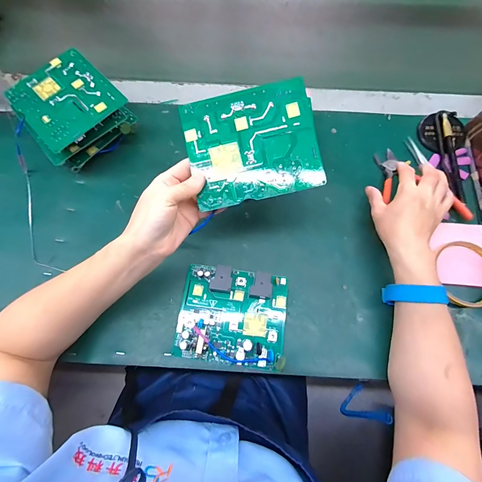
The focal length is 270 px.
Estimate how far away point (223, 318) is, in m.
0.323
